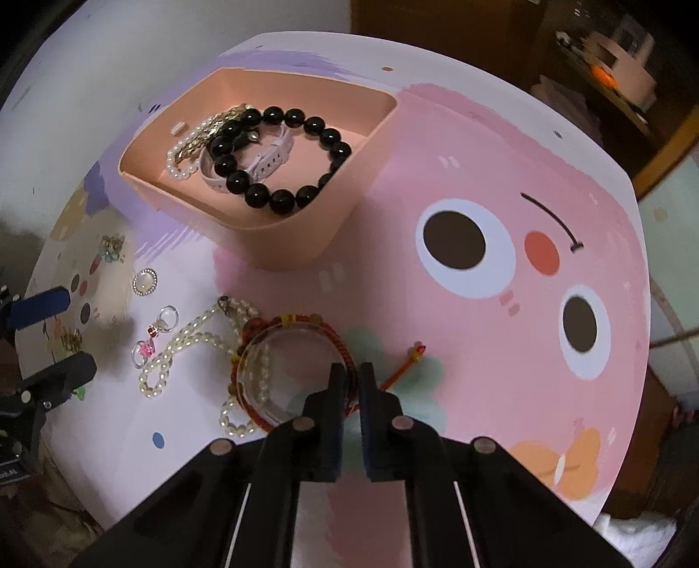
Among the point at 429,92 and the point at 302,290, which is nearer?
the point at 302,290

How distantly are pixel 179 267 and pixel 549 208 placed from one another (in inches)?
10.92

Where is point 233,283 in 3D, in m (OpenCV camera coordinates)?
(-0.068, -0.010, 0.144)

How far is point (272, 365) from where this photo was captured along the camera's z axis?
0.132 m

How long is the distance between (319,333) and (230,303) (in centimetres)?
5.6

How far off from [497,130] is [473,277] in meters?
0.167

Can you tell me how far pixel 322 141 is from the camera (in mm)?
159

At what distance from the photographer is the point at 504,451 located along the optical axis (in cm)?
6.1

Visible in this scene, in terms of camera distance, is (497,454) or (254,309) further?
(254,309)

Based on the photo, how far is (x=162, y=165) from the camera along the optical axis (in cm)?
16.5

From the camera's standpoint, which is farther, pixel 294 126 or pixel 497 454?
pixel 294 126

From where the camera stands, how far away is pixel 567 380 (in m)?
0.126

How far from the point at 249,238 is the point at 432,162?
0.141 m

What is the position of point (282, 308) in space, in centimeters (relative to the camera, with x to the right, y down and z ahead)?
(-3.6, 0.4, 14.0)

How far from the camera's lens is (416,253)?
149 millimetres

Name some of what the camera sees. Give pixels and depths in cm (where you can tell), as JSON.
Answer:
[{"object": "pearl necklace", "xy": [170, 348]}, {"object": "pink tray", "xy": [297, 244], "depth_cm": 12.3}, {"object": "black bead bracelet", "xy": [279, 196]}, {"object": "cartoon mat", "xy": [480, 349], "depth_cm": 13.3}]

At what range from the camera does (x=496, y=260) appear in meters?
0.148

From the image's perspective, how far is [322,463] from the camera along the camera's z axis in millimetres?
65
